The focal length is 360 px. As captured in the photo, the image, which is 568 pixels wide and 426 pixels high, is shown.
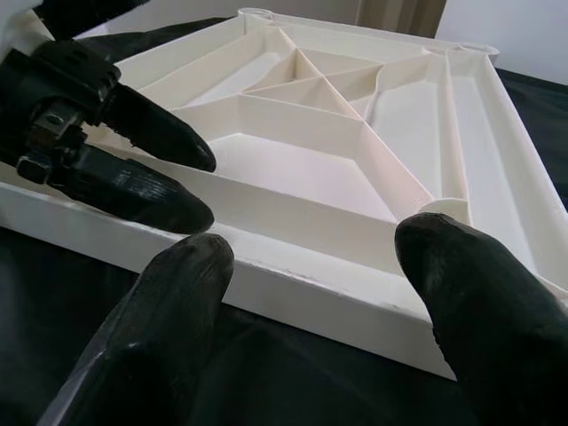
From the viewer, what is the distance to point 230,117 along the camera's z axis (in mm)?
257

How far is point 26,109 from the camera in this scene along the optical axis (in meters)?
0.13

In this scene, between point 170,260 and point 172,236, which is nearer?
point 170,260

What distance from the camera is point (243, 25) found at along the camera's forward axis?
0.41 meters

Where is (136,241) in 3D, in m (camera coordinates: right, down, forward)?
(-0.064, 0.014, 0.152)

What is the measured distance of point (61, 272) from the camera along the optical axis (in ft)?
0.56

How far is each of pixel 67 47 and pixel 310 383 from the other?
15.8 cm

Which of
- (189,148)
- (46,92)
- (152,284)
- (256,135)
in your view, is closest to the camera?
(152,284)

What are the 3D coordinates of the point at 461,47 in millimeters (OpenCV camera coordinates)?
(221, -201, 444)

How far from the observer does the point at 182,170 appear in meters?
0.18

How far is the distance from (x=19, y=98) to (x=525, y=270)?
16.4 centimetres

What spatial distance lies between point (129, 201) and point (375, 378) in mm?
118

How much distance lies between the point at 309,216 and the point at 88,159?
0.09 meters

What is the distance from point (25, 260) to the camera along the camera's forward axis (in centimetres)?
17.4

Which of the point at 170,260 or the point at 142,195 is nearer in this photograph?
the point at 170,260

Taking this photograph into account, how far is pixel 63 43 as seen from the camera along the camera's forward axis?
133 mm

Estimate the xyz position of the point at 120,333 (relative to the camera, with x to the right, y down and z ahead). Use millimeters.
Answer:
(-27, 20, 57)

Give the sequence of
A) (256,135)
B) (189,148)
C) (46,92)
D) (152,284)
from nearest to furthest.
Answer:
1. (152,284)
2. (46,92)
3. (189,148)
4. (256,135)

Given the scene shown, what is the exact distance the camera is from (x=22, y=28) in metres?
0.13

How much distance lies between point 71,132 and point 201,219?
0.192ft

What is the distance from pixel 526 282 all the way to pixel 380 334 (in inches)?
3.24

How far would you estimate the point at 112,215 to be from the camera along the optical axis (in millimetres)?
144

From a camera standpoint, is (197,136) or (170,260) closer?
(170,260)
